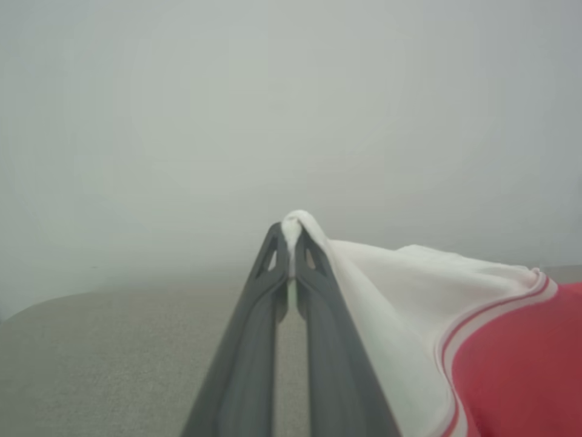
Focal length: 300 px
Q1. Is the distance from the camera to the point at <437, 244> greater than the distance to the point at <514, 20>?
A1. yes

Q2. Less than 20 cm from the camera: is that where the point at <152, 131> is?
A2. no

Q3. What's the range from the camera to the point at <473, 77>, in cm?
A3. roughly 52.2 cm

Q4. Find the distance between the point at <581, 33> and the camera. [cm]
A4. roughly 50.0 cm

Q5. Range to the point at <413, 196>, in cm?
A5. roughly 61.1 cm

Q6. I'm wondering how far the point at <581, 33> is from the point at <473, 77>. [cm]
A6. roughly 23.4 cm

